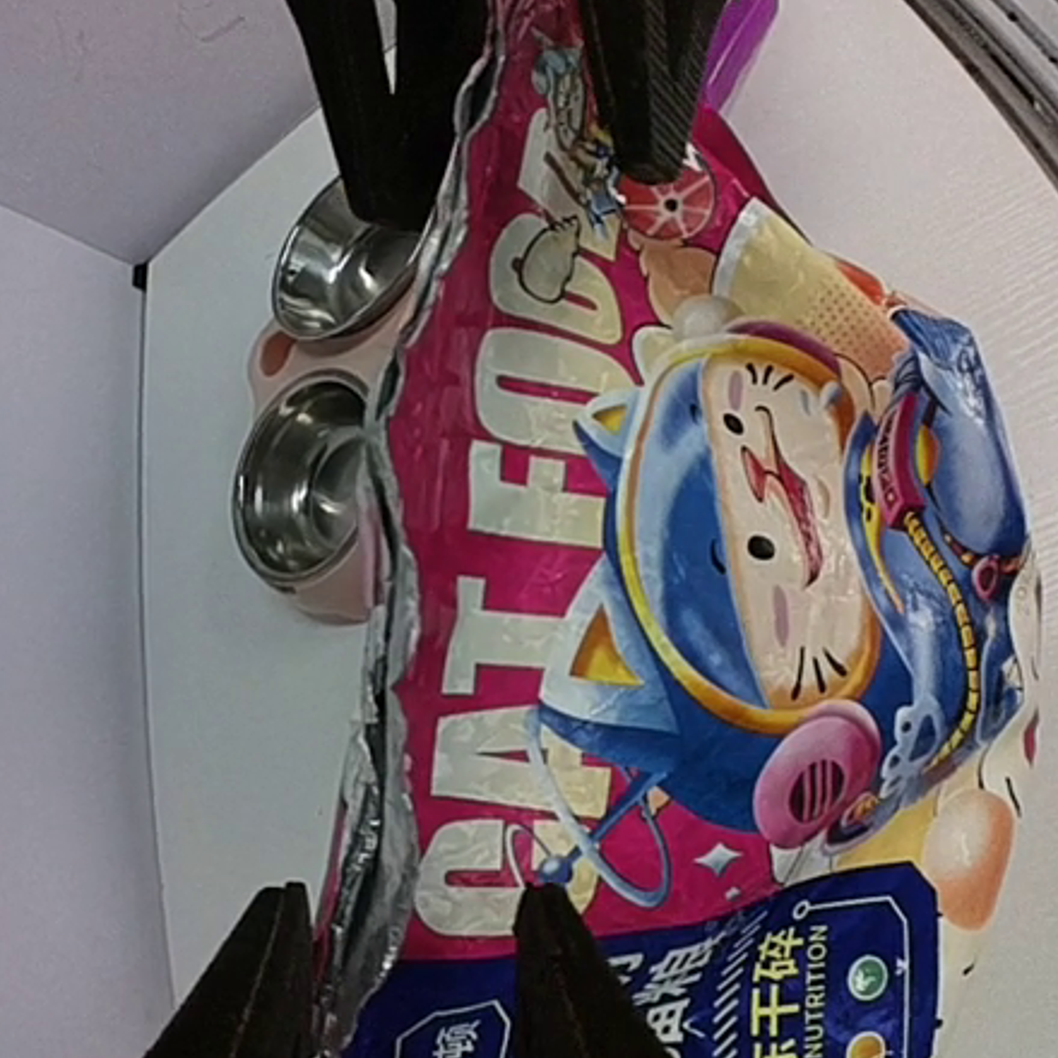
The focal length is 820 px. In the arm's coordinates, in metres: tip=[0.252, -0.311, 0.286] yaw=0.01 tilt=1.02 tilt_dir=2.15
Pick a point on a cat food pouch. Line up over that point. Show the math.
Cat food pouch: at (703, 655)
Spot straight below the gripper: (408, 926)
Error right in the picture: about 0.017 m
Error up in the picture: about 0.040 m
Picture right, in the arm's axes = (cos(yaw), sin(yaw)) = (cos(0.01), sin(0.01)) = (1.000, 0.010)
Picture up, in the arm's axes = (-sin(yaw), cos(yaw)) = (-0.010, 1.000)
Move = error right * picture right + error up * picture up = 0.017 * (1.000, 0.010) + 0.040 * (-0.010, 1.000) = (0.017, 0.040) m
Target = tip + move = (0.252, -0.311) + (0.017, 0.040) = (0.269, -0.271) m
Length of the move = sqrt(0.017^2 + 0.040^2) = 0.043 m
Lined up already (within 0.02 m)? 0.043 >= 0.02, so no
